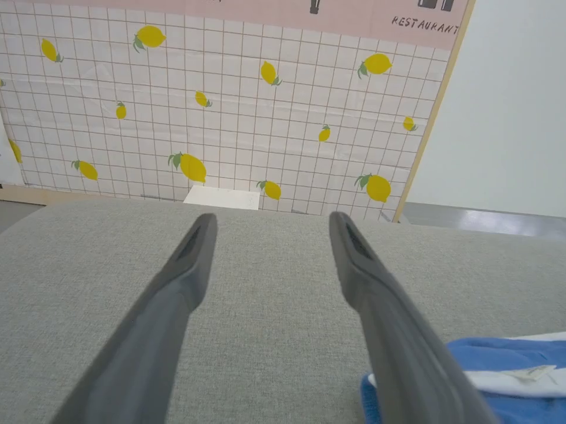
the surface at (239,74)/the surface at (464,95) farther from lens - The surface at (464,95).
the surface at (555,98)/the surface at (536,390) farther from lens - The surface at (555,98).
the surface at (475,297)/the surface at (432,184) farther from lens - The surface at (432,184).
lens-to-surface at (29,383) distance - 17.8 centimetres.
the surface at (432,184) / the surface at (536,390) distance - 105.1 centimetres.
